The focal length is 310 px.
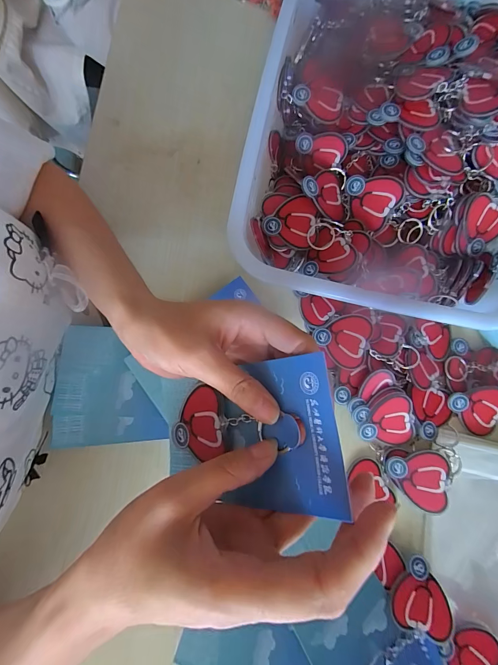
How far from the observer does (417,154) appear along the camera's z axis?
0.838 ft

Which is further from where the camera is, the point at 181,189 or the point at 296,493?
the point at 181,189

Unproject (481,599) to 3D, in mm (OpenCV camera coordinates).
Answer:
(201, 224, 301)

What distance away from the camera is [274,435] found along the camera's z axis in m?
0.19

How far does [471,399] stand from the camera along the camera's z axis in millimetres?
310

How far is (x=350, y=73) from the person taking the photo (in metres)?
0.27

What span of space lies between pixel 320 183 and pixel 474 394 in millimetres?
251

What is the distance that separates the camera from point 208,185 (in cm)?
34.0

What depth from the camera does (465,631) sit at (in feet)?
0.98

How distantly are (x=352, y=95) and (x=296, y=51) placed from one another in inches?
3.58

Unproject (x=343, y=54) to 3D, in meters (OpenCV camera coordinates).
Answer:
(0.095, -0.280, 0.274)

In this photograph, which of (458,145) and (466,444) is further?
(466,444)

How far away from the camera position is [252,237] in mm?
272

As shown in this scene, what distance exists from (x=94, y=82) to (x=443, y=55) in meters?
0.78

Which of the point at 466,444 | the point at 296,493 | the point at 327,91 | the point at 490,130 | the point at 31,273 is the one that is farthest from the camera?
the point at 466,444

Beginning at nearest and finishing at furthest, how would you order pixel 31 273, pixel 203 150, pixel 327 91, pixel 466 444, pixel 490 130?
pixel 31 273 < pixel 490 130 < pixel 327 91 < pixel 466 444 < pixel 203 150

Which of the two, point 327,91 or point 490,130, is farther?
point 327,91

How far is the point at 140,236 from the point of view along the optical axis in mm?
332

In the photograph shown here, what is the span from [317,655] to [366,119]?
443mm

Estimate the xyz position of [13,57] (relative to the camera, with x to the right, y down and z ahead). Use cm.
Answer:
(-50.4, -59.0, 59.3)

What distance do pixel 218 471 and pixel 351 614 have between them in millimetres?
212

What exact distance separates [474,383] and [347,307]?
14.4cm

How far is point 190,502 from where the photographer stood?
0.17m
